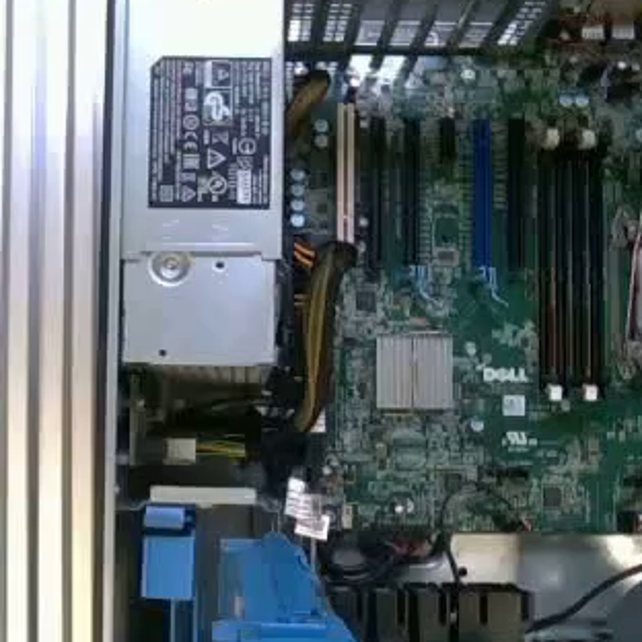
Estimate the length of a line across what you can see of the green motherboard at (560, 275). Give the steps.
Real size ≈ 28.2 cm
Edges: (549, 53), (573, 532)
Size in pixels = √((573 - 549)² + (532 - 53)²) = 480 px
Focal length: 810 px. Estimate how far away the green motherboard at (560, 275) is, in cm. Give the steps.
Distance = focal length · real size / size in pixels = 810 · 28.2 / 480 = 47.6 cm
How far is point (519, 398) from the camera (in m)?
0.467
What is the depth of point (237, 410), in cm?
46.3
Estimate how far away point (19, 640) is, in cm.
49.4
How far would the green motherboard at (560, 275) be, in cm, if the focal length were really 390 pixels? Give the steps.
Distance = focal length · real size / size in pixels = 390 · 28.2 / 480 = 22.9 cm
